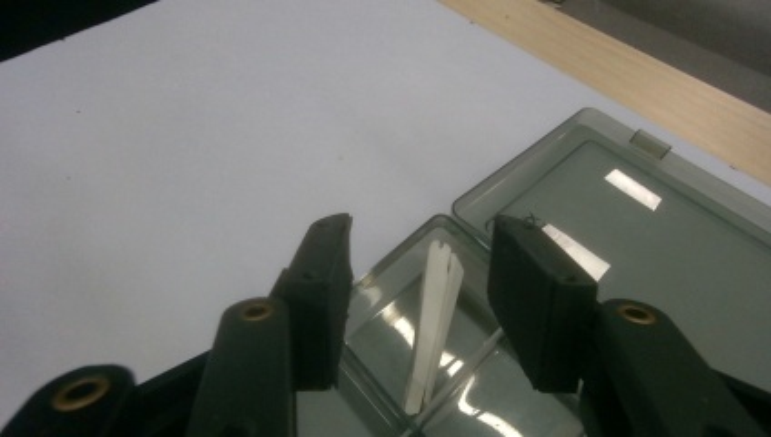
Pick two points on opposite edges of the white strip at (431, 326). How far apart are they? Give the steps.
True span ≈ 6.9 cm
Endpoints: (413, 412), (449, 246)
Span in pixels = √((449 - 413)² + (412 - 246)²) = 170 px
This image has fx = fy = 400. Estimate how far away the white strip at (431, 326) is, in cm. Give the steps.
Distance = focal length · true span / span in pixels = 400 · 6.9 / 170 = 16.2 cm
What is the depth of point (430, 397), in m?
0.16
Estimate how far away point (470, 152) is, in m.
0.24
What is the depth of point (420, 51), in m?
0.29
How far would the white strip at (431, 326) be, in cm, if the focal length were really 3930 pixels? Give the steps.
Distance = focal length · true span / span in pixels = 3930 · 6.9 / 170 = 159.5 cm
